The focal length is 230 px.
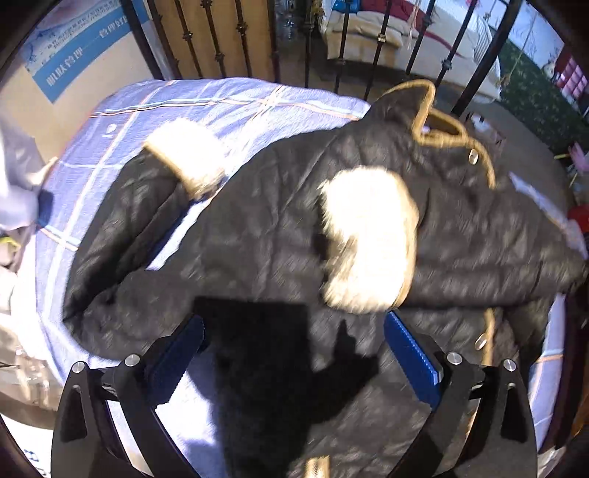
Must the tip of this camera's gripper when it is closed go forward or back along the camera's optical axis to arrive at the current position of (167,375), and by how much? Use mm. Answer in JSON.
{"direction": "back", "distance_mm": 65}

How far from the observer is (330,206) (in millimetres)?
173

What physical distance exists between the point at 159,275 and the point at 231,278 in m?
0.075

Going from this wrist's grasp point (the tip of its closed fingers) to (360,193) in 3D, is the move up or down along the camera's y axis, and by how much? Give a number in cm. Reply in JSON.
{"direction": "up", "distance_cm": 7.5}

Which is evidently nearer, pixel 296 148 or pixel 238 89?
pixel 296 148

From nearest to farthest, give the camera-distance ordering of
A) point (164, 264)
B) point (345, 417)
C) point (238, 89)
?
point (345, 417) < point (164, 264) < point (238, 89)

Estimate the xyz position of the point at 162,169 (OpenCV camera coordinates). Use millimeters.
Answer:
(-152, -89, 217)

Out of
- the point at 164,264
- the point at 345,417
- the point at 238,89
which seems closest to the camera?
the point at 345,417

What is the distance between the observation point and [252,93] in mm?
328

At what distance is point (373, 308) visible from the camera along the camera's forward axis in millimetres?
163

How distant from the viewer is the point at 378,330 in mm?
182

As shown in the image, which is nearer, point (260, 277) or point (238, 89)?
point (260, 277)

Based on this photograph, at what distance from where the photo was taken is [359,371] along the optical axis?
6.77 inches

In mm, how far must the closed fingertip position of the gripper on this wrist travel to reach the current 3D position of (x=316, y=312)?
57

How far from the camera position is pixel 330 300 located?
7.05 inches

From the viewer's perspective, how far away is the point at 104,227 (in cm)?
17.0

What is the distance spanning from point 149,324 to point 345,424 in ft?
0.633

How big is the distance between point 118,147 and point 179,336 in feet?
1.434

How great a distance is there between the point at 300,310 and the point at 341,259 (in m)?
0.055

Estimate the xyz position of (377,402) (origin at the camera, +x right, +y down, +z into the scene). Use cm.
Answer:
(7.8, 14.6, 16.4)

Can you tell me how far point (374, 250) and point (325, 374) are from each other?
0.111 m

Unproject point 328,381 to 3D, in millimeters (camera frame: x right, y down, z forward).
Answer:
(29, 114, 166)

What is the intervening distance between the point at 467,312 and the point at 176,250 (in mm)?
325

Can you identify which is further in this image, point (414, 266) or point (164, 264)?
point (164, 264)

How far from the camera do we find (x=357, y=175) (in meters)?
0.169

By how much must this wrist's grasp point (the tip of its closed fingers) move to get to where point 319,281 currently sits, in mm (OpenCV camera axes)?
(21, -6, 56)

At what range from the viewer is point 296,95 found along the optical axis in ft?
1.066
